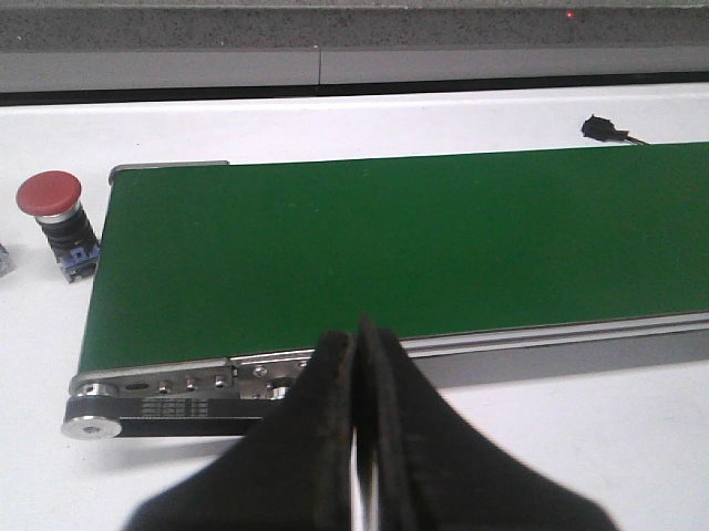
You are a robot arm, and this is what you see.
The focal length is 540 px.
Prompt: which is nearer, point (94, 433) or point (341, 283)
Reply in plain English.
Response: Point (94, 433), it seems.

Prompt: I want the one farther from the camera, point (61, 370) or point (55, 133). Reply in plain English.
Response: Point (55, 133) is the farther one.

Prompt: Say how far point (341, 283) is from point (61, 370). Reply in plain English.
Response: About 19.2 cm, straight-line.

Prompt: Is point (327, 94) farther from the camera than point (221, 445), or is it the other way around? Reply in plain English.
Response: Point (327, 94) is more distant.

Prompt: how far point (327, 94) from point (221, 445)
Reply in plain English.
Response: Just about 36.4 cm.

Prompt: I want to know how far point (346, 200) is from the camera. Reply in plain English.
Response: Maybe 37.3 cm.

